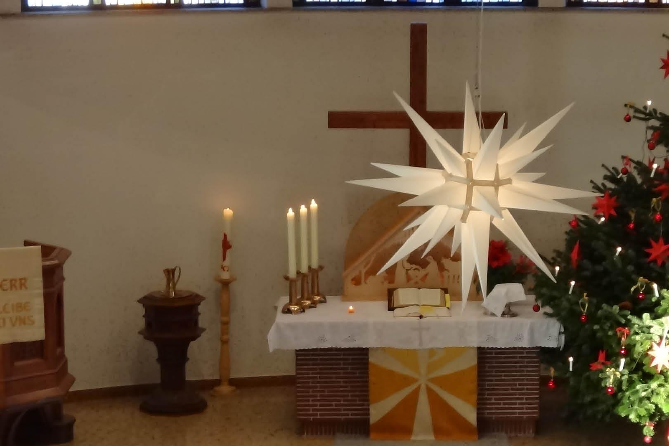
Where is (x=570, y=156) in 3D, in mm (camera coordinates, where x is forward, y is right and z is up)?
(13006, 2117, 597)

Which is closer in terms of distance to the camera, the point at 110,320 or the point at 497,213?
the point at 497,213

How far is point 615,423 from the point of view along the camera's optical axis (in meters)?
11.9

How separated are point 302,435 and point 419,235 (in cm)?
404

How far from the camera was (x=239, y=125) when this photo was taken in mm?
12998

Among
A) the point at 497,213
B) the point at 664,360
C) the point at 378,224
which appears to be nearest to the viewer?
the point at 497,213

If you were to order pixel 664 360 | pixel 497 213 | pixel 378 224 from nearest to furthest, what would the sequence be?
pixel 497 213 < pixel 664 360 < pixel 378 224

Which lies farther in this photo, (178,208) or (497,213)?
(178,208)

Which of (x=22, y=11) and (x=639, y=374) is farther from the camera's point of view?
(x=22, y=11)

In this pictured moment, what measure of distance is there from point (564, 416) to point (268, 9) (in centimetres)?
449

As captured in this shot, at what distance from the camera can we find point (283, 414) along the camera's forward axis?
40.7 feet

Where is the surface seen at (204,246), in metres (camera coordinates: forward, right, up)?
(13.07, -1.15, -0.21)

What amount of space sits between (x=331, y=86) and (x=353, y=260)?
1.69 m

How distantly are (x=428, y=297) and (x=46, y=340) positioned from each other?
3204 mm

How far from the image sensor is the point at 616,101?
12.9 metres

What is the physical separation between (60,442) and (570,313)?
413 centimetres

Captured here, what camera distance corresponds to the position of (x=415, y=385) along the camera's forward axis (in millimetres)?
11627

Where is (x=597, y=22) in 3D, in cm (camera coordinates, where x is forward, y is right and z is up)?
(1292, 235, 179)

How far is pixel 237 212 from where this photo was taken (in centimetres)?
1310

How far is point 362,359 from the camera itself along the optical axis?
11.8 m

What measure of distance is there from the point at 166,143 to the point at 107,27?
1.13 m

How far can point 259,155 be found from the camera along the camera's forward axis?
1305 centimetres

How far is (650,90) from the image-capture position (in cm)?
1290
